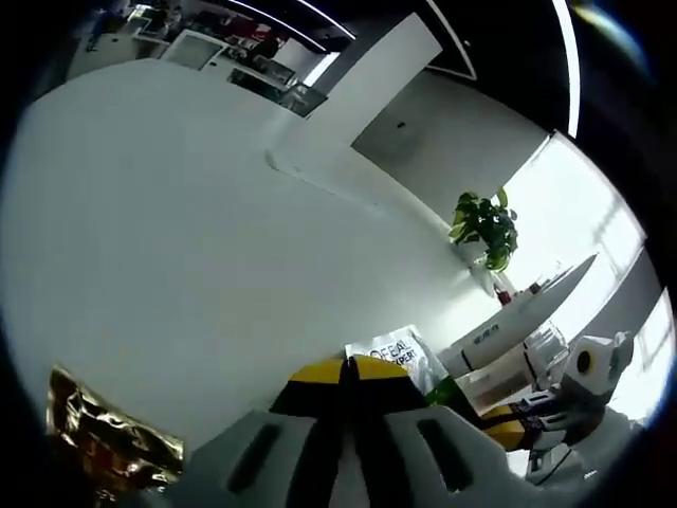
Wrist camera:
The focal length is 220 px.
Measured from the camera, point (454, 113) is 236.0 cm away.
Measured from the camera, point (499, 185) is 196.8 cm away.
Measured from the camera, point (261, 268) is 14.1 cm away.
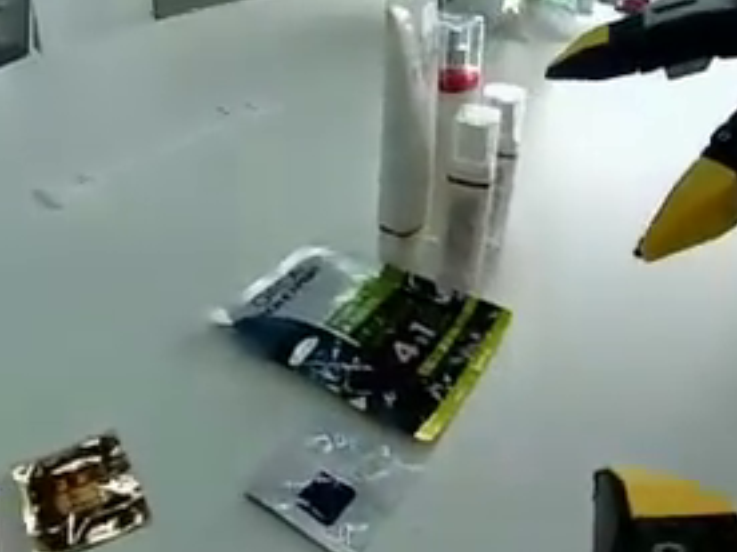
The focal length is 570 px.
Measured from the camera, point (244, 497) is 25.2 cm away.
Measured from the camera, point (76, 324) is 33.7 cm away.
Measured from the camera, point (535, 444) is 28.2 cm away.
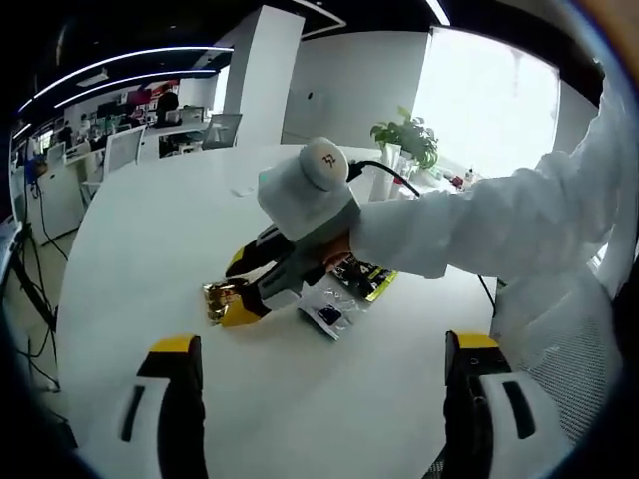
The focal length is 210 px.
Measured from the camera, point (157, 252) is 26.0 cm away.
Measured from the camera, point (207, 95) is 387.1 cm away.
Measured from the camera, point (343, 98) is 254.1 cm away.
